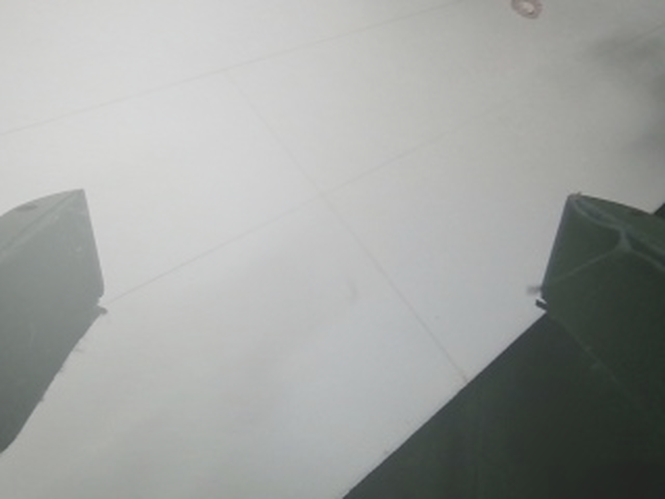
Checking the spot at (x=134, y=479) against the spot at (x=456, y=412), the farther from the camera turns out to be the spot at (x=456, y=412).
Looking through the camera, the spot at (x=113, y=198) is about 185 millimeters away.
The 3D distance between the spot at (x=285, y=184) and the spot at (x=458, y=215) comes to 94 millimeters.
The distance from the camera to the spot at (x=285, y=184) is 219 millimeters.
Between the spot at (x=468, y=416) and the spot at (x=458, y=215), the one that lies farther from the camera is the spot at (x=458, y=215).
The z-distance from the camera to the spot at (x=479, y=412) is 196 millimeters.
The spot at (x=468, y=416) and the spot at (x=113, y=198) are 176 millimeters apart.
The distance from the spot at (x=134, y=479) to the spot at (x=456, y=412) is 127 millimeters.
